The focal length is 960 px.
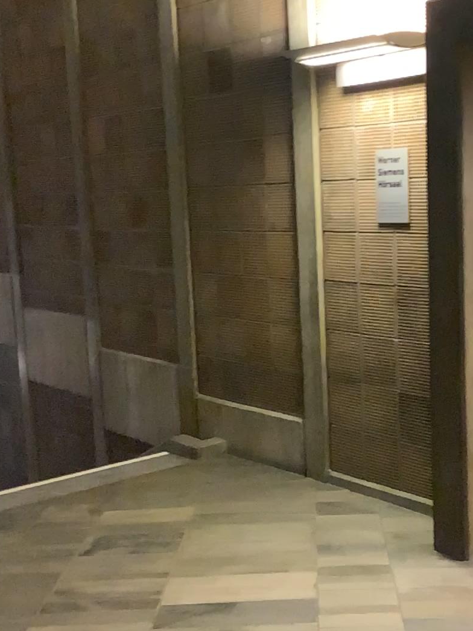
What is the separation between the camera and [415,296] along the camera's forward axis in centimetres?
439

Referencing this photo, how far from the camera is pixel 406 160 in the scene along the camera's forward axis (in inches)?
171

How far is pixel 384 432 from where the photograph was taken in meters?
4.64

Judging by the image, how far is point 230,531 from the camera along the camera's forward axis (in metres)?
4.40

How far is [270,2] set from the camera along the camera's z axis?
16.4 feet

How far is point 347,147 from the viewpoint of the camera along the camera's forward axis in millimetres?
4668

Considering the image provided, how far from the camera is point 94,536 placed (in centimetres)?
444

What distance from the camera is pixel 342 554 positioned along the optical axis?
4.03 metres
